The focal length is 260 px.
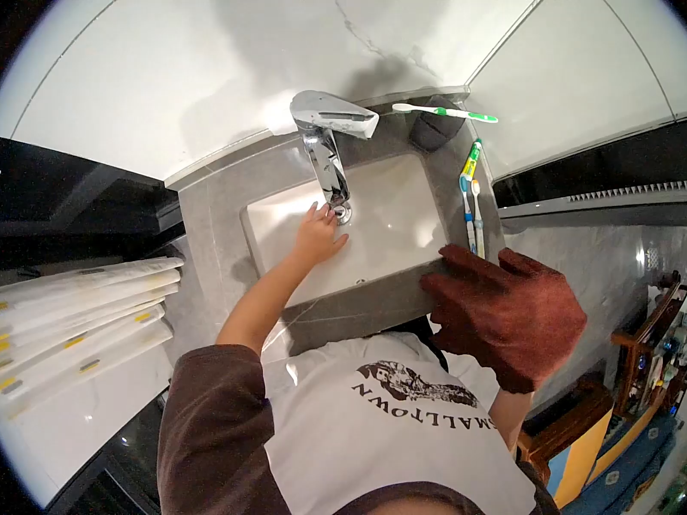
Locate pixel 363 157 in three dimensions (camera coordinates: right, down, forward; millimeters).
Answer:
(34, -180, 451)

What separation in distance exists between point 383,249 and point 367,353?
0.224 metres

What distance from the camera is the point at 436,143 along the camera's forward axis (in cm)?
44.1

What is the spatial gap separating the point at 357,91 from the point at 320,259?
0.984 feet

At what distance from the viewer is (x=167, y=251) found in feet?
4.071

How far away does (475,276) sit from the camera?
1.034 ft

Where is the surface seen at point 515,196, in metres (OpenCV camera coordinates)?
(0.338, -0.124, 0.431)

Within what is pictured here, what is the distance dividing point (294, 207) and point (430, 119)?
0.328 meters

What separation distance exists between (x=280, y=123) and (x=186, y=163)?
0.191 metres

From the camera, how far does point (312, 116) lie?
0.268 metres

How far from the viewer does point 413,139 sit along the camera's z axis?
0.442m

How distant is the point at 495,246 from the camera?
0.458 metres

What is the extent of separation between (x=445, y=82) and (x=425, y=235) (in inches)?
12.17

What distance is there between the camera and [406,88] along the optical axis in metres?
0.379

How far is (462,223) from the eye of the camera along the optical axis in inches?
17.78

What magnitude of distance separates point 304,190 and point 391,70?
0.304 m

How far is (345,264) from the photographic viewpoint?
55.1 cm

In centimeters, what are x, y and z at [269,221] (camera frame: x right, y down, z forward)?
(-15.6, -7.5, 53.4)
